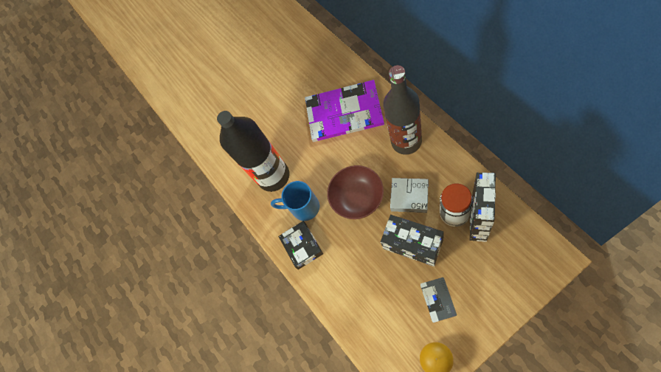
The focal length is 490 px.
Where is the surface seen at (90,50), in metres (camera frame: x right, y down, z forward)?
(-1.172, -0.660, 2.397)

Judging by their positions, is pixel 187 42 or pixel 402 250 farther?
pixel 187 42

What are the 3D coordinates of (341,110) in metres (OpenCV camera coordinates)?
(0.027, -0.194, 1.259)

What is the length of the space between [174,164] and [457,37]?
125.5cm

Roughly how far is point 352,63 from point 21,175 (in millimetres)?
1730

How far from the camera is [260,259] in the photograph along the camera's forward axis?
184.3 cm

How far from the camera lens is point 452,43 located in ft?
4.85

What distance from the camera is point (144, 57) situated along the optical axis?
1475 mm

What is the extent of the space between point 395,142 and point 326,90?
0.27 metres

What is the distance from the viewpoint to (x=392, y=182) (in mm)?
1149

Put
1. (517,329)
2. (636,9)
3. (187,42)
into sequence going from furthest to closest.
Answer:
1. (187,42)
2. (517,329)
3. (636,9)

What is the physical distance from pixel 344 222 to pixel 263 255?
75.7 centimetres

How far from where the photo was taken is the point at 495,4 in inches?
46.20

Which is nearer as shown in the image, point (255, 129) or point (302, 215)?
point (255, 129)

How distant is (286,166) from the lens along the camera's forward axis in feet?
4.02

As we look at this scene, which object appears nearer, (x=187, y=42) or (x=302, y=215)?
(x=302, y=215)

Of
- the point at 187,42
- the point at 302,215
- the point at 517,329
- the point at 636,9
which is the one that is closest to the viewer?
the point at 636,9

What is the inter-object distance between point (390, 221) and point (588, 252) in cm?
91.6

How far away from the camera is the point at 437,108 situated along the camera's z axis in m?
1.91

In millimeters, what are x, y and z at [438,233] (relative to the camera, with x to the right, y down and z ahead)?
(229, 101, 1042)

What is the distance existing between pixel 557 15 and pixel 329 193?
2.038 feet

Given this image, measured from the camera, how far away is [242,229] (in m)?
1.90

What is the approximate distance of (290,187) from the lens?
114.7cm
